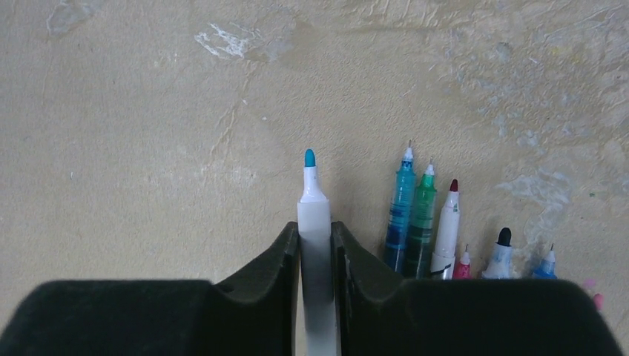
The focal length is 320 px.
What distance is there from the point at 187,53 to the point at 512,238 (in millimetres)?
174

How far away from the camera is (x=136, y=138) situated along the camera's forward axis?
6.15 inches

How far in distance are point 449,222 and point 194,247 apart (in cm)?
12.2

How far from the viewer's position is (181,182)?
0.157 meters

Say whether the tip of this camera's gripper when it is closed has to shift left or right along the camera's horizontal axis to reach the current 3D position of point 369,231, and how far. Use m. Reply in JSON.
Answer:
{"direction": "right", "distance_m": 0.025}

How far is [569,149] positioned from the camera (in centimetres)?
14.1

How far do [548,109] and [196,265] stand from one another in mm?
179

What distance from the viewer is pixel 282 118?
0.150 m

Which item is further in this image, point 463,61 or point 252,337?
point 463,61

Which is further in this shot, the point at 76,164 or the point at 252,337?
the point at 76,164

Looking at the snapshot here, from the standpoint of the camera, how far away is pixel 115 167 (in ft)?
0.520

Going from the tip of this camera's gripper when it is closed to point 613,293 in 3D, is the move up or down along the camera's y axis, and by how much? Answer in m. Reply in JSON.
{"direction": "down", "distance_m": 0.025}

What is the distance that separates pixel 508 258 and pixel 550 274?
0.023 meters

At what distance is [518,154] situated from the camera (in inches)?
5.63

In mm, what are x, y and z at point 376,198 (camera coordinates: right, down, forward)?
(26, 7, 150)

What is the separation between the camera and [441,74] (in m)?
0.142

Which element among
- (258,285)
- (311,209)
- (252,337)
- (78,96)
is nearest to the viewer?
(252,337)

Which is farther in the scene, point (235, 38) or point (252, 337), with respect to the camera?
point (235, 38)

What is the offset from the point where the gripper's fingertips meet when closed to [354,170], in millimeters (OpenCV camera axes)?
(18, -31, 1)

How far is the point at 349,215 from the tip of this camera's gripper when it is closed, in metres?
0.019

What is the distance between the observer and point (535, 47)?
13.8 centimetres

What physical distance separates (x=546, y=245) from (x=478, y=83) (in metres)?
0.080

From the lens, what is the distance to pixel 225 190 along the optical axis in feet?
0.510

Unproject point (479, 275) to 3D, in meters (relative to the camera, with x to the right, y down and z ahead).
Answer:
(0.074, 0.043, 0.149)

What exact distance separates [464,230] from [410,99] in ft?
0.214

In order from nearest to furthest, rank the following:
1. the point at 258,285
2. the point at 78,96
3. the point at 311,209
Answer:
the point at 258,285
the point at 311,209
the point at 78,96

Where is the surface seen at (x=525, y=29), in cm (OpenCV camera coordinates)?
(8.8, -6.6, 13.7)
